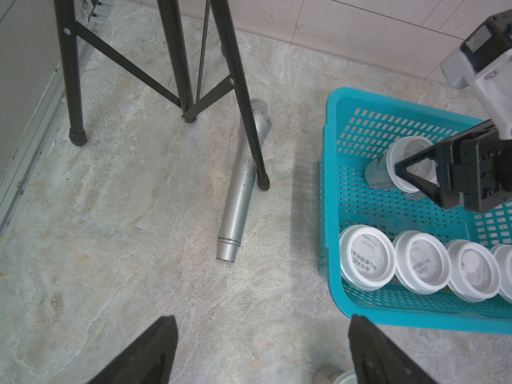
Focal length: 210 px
Question: Right or left: which way to slide the gripper toward the grey microphone at [242, 186]?
Answer: left

Question: Right or left: which way to slide the gripper toward the teal basket at [326, 199]?
Answer: right

Question: What forward advance puts the fingertips level with the teal basket at [326, 199] (m)? A rough figure will do.
Answer: 0.14

Question: How far does the arm still need to advance before the fingertips are even with the grey microphone at [242, 186] (m)? A rough figure will do.
Answer: 0.21

